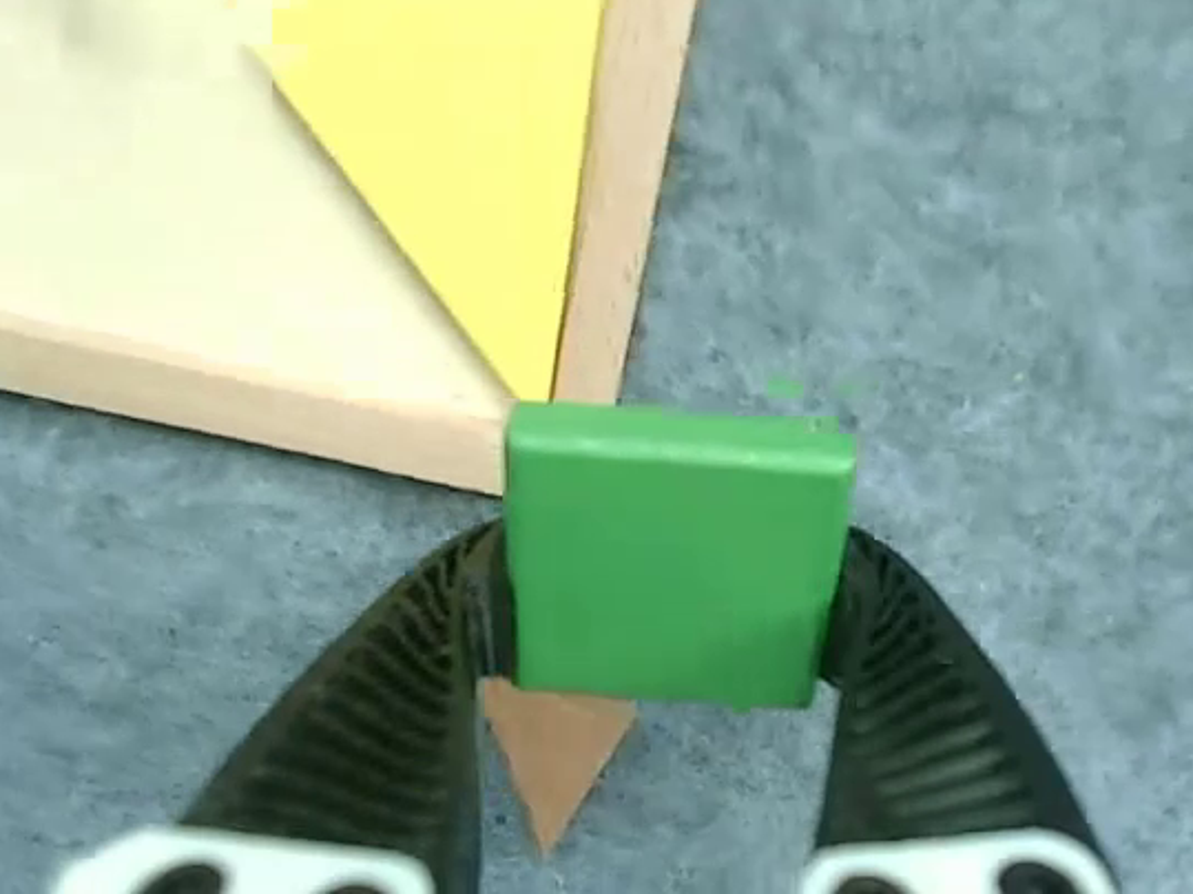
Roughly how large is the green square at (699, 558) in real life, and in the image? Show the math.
Actual span: about 3.7 cm
Opposite edges: (506, 546), (839, 567)
Apparent span = sqrt((839 - 506)^2 + (567 - 546)^2) = 334 px
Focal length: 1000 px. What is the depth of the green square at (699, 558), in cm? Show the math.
Distance = focal length * actual span / apparent span = 1000 * 3.7 / 334 = 11.1 cm
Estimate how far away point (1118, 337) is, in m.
0.160
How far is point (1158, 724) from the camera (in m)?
0.175
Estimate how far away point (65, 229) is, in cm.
15.6
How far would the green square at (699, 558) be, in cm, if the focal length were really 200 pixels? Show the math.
Distance = focal length * actual span / apparent span = 200 * 3.7 / 334 = 2.2 cm
